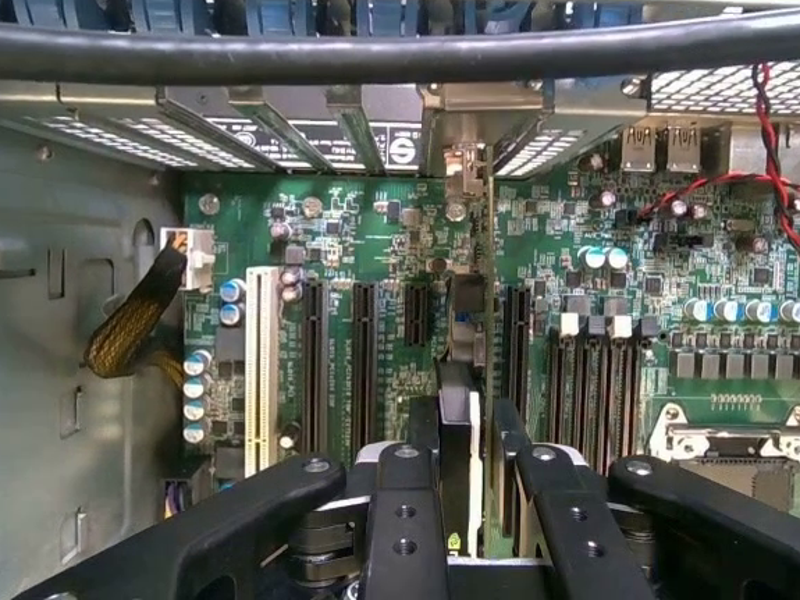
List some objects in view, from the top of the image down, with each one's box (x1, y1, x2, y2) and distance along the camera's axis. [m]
white PCI slot: [245, 267, 280, 477], 0.213 m
black PCIe slot: [301, 281, 328, 452], 0.221 m
black PCIe slot: [351, 283, 378, 454], 0.223 m
black RAM slot: [403, 283, 430, 347], 0.222 m
black PCIe slot: [502, 287, 531, 426], 0.218 m
black RAM slot: [547, 329, 572, 444], 0.224 m
black RAM slot: [568, 337, 598, 458], 0.225 m
black RAM slot: [579, 338, 604, 472], 0.226 m
black RAM slot: [589, 340, 615, 475], 0.225 m
black RAM slot: [614, 341, 640, 458], 0.226 m

